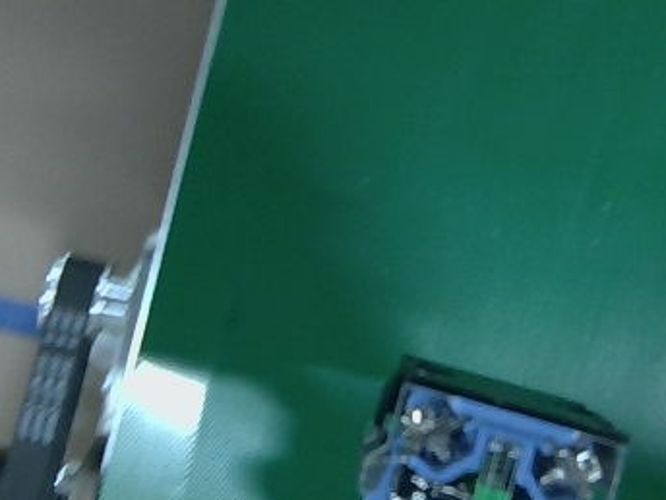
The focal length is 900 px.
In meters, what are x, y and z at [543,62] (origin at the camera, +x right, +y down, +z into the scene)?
(0.049, -0.044, 0.209)

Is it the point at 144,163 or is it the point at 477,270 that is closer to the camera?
the point at 477,270

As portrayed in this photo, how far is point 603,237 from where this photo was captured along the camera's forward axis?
0.700 ft

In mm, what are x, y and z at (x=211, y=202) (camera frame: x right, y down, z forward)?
(-27, -11, 205)

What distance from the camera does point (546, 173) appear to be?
211 millimetres

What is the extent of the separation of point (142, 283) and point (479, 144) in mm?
86

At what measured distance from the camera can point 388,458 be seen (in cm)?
13.7

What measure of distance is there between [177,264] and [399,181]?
0.054 metres

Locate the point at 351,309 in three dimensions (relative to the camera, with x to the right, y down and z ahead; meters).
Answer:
(0.004, 0.014, 0.210)

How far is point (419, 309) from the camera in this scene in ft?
0.694

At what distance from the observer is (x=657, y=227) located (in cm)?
21.4

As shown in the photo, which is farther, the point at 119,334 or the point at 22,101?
the point at 22,101

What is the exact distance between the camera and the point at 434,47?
8.12 inches

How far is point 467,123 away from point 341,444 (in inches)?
3.20

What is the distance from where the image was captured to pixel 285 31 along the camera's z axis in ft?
0.666

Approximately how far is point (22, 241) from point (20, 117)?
0.120 ft

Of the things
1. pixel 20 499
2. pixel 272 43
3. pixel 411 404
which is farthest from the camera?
pixel 20 499

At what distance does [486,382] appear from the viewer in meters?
0.156

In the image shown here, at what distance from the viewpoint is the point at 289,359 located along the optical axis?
8.27 inches

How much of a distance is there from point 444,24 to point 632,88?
0.156 ft

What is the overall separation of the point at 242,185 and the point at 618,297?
94mm

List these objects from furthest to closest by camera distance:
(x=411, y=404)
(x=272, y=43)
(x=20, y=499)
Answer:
(x=20, y=499), (x=272, y=43), (x=411, y=404)

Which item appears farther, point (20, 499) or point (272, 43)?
point (20, 499)
